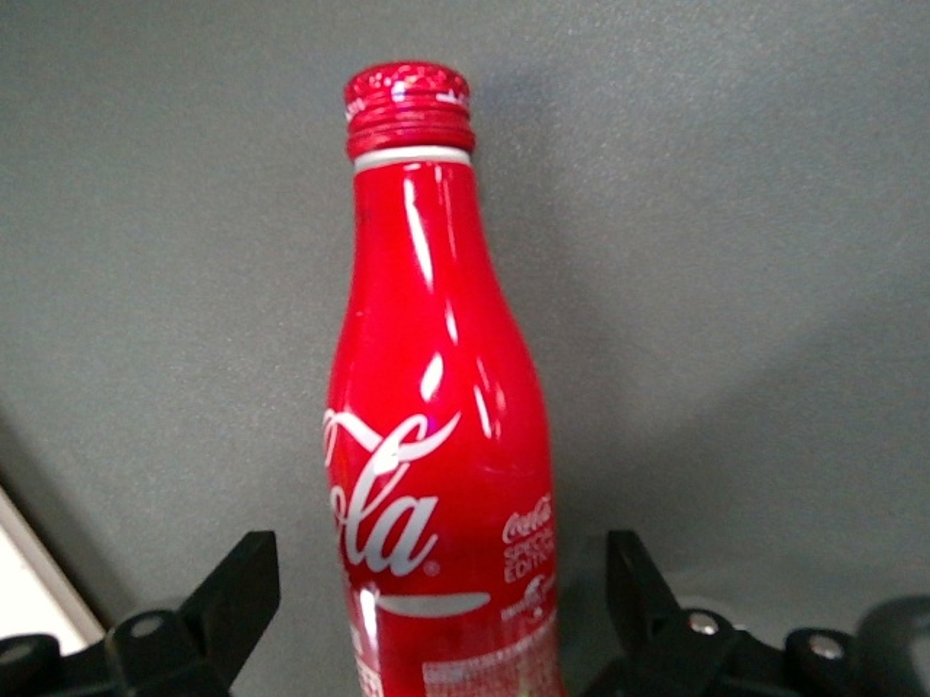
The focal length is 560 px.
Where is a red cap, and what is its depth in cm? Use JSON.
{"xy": [409, 102], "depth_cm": 11.4}
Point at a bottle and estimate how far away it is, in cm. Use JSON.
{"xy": [438, 431], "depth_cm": 10.6}
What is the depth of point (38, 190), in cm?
17.0
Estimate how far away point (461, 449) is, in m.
0.106
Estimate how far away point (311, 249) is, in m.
0.158
